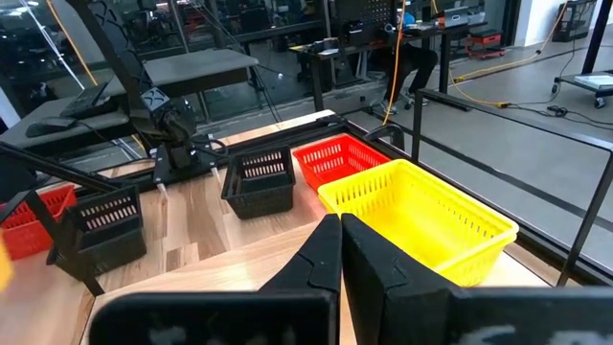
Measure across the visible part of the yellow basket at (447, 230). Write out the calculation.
Physical size ≈ 16.1 cm
Edge pixels: (351, 176), (496, 259)
Apparent size = √((496 - 351)² + (259 - 176)²) = 167 px
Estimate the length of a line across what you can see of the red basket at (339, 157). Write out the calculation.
Physical size ≈ 12.4 cm
Edge pixels: (303, 171), (367, 145)
Apparent size = √((367 - 303)² + (171 - 145)²) = 69 px
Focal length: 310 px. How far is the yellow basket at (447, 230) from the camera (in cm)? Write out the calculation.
Distance = focal length · physical size / apparent size = 310 · 16.1 / 167 = 29.9 cm
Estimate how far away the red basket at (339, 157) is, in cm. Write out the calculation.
Distance = focal length · physical size / apparent size = 310 · 12.4 / 69 = 55.7 cm
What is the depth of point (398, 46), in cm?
253.5
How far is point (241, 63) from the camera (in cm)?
104.4
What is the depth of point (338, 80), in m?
3.565
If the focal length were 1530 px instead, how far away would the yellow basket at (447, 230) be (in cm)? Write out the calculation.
Distance = focal length · physical size / apparent size = 1530 · 16.1 / 167 = 147.5 cm
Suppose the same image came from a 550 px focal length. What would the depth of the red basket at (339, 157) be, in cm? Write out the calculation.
Distance = focal length · physical size / apparent size = 550 · 12.4 / 69 = 98.8 cm
